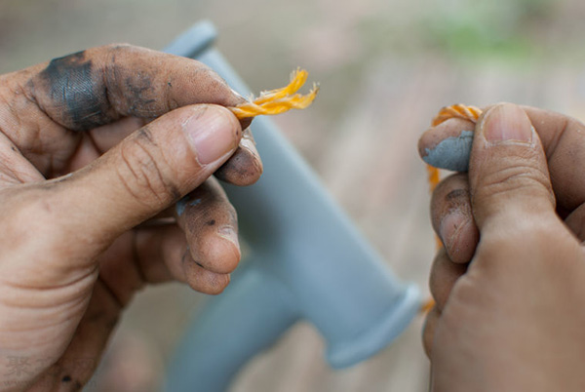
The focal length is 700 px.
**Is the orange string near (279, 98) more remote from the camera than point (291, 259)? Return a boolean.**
False

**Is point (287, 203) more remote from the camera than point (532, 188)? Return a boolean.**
True

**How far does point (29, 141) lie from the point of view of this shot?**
22.9 cm.

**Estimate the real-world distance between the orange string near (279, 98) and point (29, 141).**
8.8 cm.

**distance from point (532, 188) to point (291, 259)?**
9.0 cm.

